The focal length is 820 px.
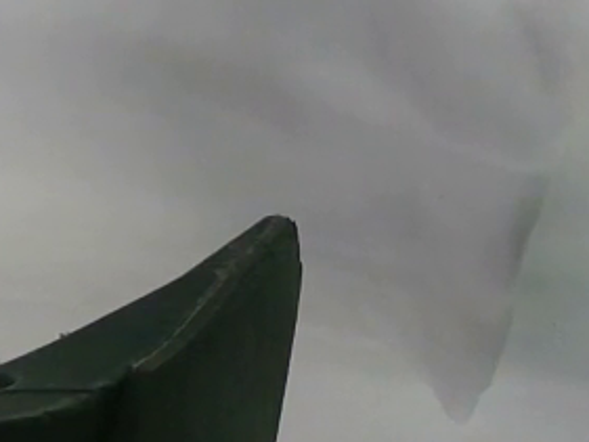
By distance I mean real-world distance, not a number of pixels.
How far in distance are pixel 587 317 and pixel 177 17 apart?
0.377 ft

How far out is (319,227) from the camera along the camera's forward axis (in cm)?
18.6

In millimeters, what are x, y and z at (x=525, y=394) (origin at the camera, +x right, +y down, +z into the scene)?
(61, 46, 215)

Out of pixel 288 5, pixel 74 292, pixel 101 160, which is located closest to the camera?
pixel 288 5

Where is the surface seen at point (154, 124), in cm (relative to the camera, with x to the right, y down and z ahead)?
(-2.8, -2.0, 17.6)

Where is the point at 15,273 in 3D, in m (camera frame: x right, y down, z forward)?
(-0.068, 0.012, 0.220)

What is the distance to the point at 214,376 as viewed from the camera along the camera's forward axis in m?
0.102

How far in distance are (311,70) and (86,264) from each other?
3.36 inches

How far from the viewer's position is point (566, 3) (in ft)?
0.442

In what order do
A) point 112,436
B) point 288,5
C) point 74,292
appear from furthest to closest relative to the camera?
point 74,292, point 288,5, point 112,436

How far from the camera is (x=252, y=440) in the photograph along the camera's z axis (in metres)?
0.122

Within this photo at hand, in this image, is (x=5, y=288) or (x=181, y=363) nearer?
(x=181, y=363)

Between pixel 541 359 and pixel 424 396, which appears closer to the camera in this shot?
pixel 541 359

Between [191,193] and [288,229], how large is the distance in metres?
0.049

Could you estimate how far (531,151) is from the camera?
15.9 cm

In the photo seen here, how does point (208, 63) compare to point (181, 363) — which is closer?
point (181, 363)

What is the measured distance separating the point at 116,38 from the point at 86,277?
7.4 centimetres

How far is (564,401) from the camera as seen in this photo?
0.214 m

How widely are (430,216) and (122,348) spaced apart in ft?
0.322

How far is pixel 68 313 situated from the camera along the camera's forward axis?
22.8 centimetres

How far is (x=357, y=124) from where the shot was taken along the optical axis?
164 millimetres

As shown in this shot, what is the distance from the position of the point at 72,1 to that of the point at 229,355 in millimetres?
83

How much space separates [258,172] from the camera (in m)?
0.179
